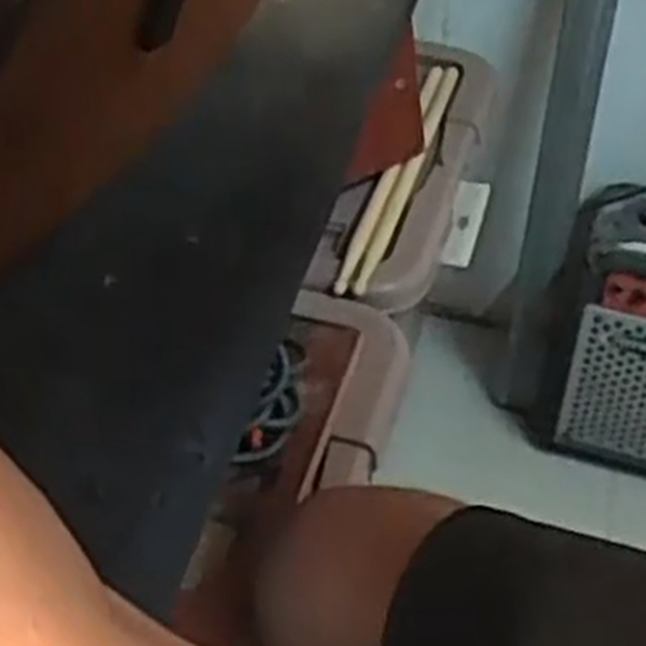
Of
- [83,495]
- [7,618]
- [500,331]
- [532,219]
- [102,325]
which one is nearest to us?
[7,618]

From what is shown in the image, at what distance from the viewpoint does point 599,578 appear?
58.7cm

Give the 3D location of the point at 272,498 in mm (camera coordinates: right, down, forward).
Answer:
(-35, 119, 812)

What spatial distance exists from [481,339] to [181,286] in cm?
110.5

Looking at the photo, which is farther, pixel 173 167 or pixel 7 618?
pixel 173 167

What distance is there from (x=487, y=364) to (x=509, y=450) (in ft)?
0.45

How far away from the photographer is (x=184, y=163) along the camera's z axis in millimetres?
459

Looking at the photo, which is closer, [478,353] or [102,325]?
[102,325]

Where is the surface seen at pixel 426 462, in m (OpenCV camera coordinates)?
(0.119, 0.160, 1.374)

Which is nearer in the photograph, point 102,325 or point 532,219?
point 102,325

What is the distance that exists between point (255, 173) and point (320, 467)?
1.353ft

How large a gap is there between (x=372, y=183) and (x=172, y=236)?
2.183 ft

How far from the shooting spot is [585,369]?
132.1cm

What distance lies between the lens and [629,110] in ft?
4.12

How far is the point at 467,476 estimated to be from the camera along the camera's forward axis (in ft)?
4.51

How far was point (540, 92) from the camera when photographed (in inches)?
47.28

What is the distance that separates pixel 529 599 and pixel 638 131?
820 millimetres

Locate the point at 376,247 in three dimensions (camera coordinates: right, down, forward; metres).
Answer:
(0.047, -0.067, 1.029)

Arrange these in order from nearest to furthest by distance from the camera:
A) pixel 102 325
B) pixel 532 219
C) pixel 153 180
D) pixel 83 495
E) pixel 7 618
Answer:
1. pixel 7 618
2. pixel 83 495
3. pixel 102 325
4. pixel 153 180
5. pixel 532 219

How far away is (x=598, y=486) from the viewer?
4.541ft

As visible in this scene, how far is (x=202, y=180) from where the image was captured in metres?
0.46

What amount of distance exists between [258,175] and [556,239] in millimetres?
983

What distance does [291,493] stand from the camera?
818 millimetres
